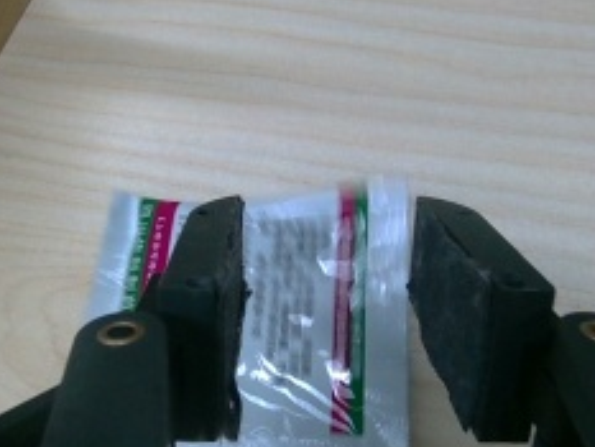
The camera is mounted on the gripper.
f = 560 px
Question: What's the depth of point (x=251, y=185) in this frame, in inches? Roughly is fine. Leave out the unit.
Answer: 6

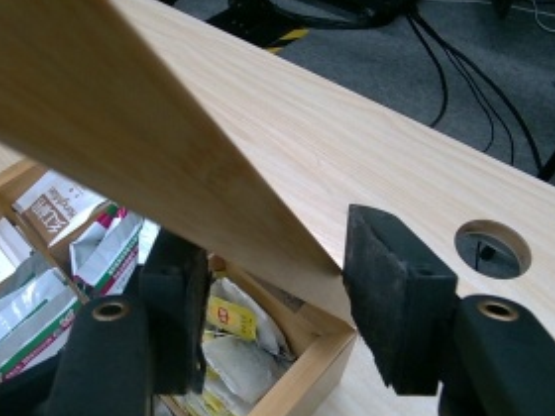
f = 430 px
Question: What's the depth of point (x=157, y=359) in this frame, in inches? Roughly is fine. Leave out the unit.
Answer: 3

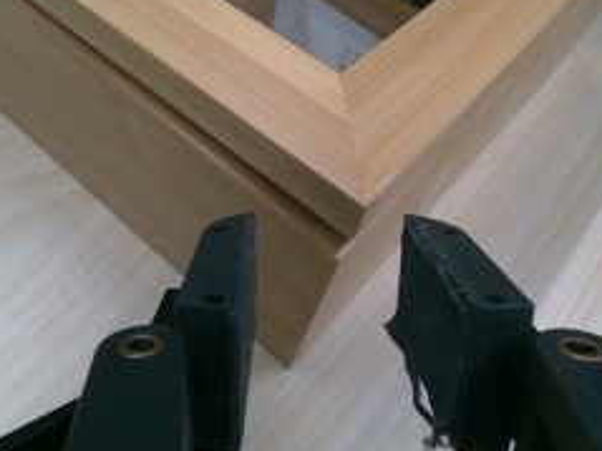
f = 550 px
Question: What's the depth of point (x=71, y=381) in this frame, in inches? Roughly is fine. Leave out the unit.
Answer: 6

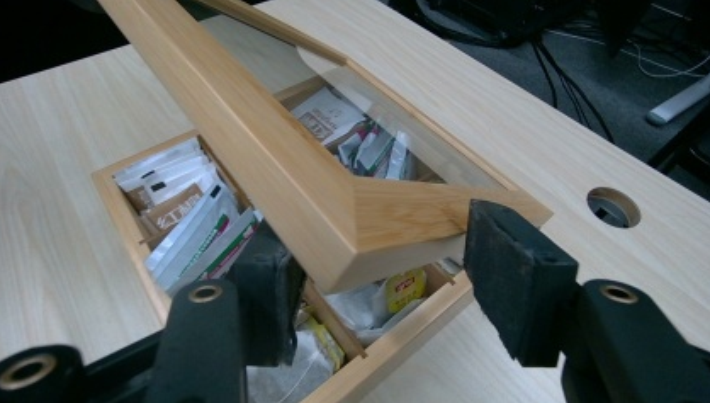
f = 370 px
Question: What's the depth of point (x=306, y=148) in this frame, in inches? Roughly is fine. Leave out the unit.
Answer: 4

